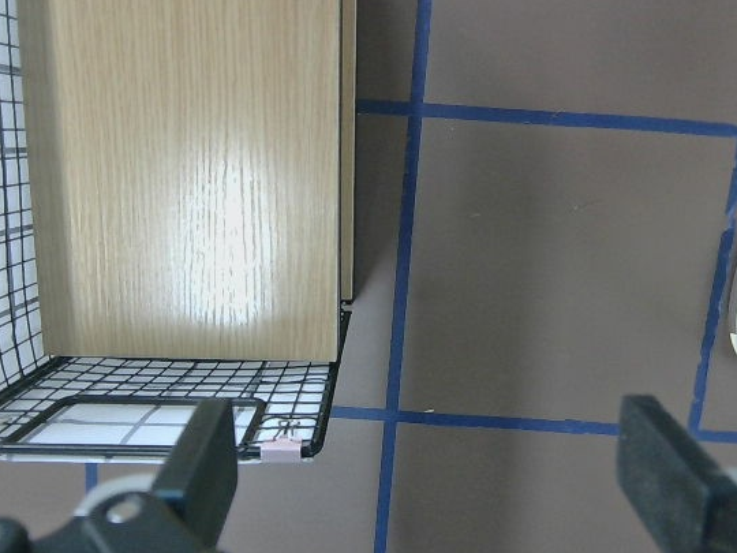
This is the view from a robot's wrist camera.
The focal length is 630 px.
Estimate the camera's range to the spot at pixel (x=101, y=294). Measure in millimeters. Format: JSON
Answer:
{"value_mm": 412}
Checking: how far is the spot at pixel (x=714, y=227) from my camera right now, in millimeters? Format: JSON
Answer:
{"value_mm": 473}
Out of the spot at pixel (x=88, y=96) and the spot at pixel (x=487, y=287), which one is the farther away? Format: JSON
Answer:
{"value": "spot at pixel (x=487, y=287)"}
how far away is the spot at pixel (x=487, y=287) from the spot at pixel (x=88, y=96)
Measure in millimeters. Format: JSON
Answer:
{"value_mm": 306}
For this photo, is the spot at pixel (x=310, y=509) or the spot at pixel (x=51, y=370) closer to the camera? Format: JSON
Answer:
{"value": "spot at pixel (x=51, y=370)"}
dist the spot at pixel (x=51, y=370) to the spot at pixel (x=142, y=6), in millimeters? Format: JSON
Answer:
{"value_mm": 251}
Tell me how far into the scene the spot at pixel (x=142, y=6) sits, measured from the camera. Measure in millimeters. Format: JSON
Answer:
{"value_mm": 377}
